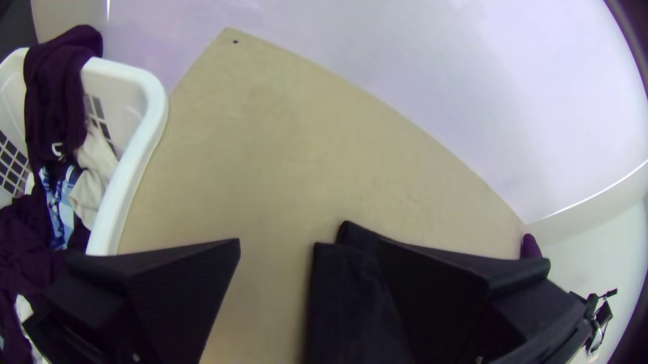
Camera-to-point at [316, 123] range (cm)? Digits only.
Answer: 23.8
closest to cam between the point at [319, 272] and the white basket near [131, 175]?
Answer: white basket near [131, 175]
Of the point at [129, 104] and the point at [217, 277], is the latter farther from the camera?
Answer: No.
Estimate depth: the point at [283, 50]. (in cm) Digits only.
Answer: 25.9
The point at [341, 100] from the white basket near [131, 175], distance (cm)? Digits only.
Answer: 23.7
